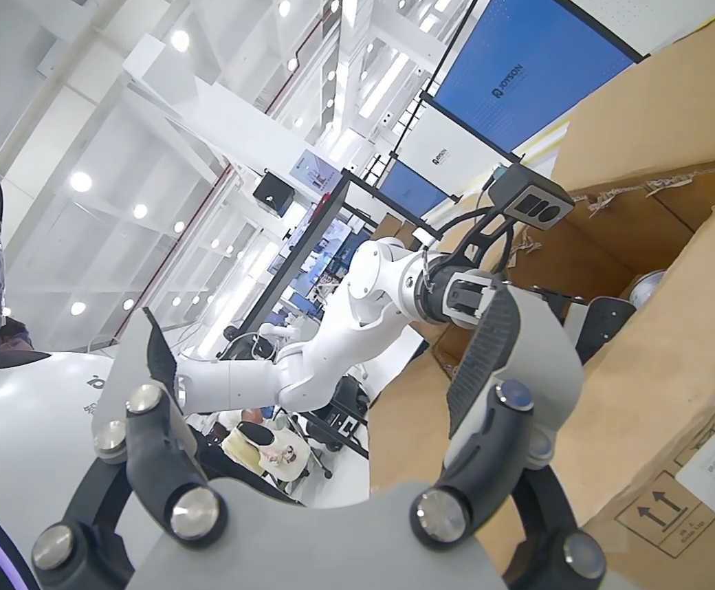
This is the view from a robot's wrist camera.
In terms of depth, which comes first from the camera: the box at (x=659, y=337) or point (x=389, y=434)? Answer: box at (x=659, y=337)
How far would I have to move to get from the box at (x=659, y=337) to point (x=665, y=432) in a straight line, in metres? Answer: 0.054
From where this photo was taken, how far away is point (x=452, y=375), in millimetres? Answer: 380
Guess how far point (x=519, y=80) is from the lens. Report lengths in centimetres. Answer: 231.8
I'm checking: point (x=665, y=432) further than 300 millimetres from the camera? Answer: No
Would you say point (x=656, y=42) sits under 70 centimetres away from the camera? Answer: No
